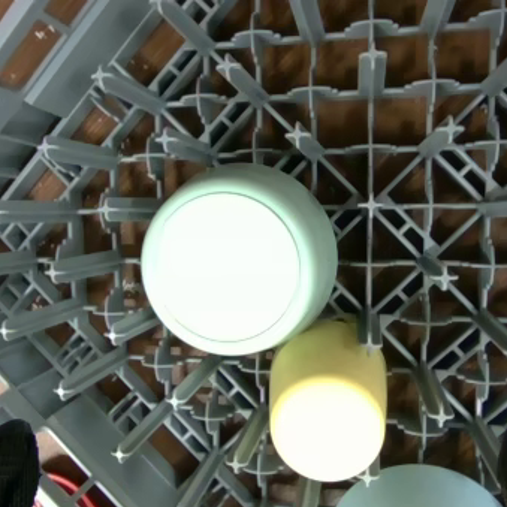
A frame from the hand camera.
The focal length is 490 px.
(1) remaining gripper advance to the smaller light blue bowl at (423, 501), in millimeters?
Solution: about 126 millimeters
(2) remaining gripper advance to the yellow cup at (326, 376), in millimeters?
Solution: about 126 millimeters
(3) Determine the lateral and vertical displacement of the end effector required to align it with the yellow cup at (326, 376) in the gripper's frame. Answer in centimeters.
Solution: 2.9 centimeters right; 7.8 centimeters down
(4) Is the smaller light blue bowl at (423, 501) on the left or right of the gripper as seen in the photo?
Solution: right
